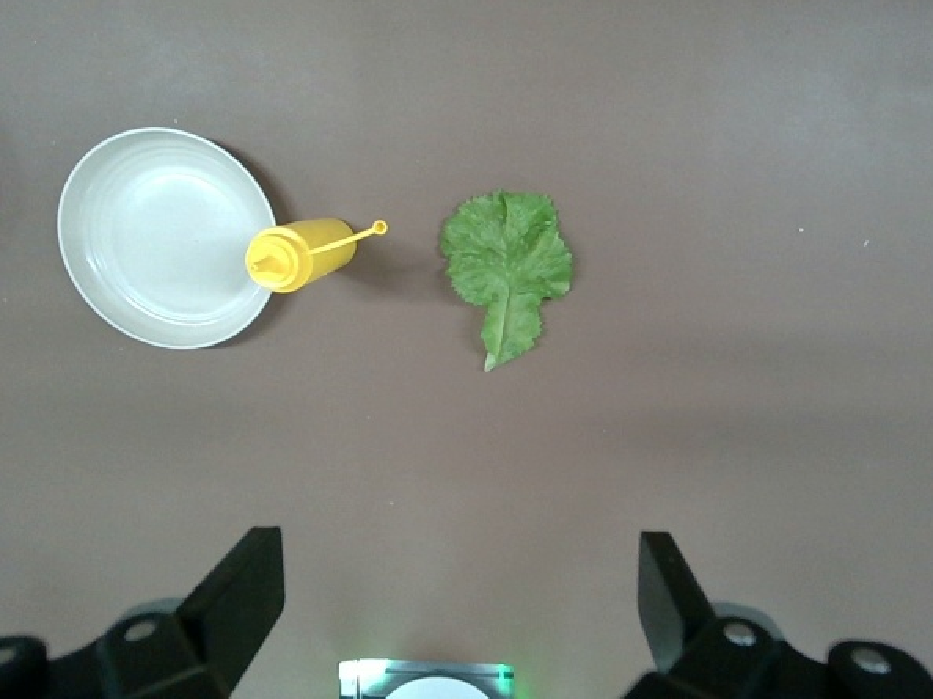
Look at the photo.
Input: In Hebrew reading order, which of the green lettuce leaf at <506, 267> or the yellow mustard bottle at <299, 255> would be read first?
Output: the green lettuce leaf
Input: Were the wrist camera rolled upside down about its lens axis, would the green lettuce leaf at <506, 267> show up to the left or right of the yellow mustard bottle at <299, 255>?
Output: left
